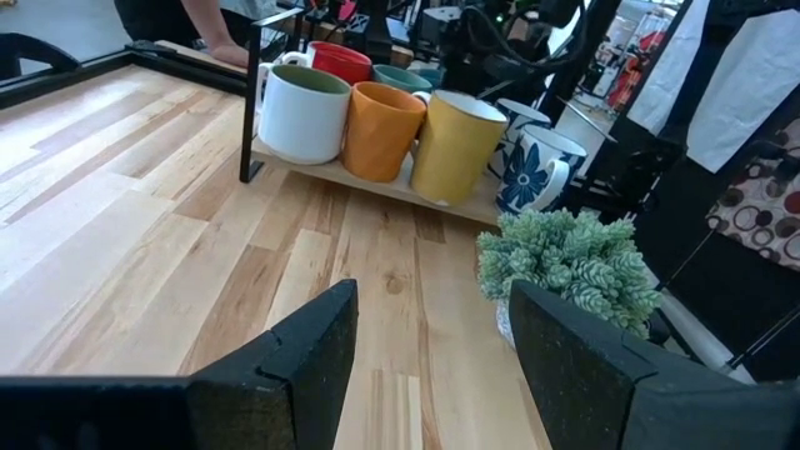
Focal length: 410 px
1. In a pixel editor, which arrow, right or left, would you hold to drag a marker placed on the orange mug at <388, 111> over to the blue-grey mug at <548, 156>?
Right
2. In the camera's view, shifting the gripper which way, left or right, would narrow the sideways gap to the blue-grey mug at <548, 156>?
Right
